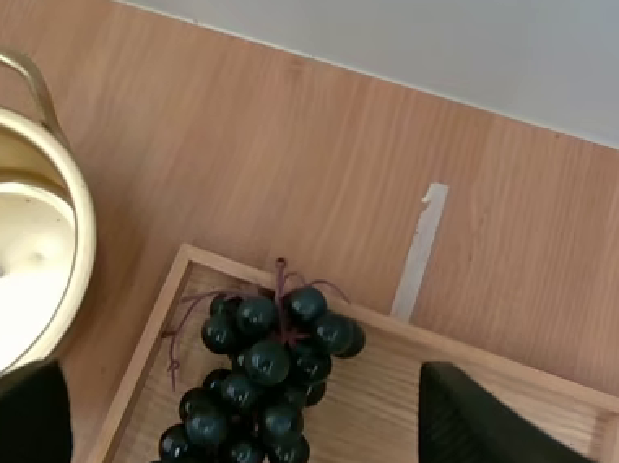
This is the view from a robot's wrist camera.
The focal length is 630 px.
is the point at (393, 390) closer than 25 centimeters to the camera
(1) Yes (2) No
(2)
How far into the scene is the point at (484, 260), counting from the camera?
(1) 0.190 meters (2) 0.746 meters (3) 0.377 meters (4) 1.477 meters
(3)
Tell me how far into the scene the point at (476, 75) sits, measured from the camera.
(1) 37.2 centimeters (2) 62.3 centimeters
(1)
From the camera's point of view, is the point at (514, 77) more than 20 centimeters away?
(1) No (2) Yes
(2)
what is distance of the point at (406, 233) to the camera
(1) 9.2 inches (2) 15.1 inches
(2)
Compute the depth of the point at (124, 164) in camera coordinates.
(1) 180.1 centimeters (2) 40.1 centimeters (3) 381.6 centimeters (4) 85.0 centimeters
(2)
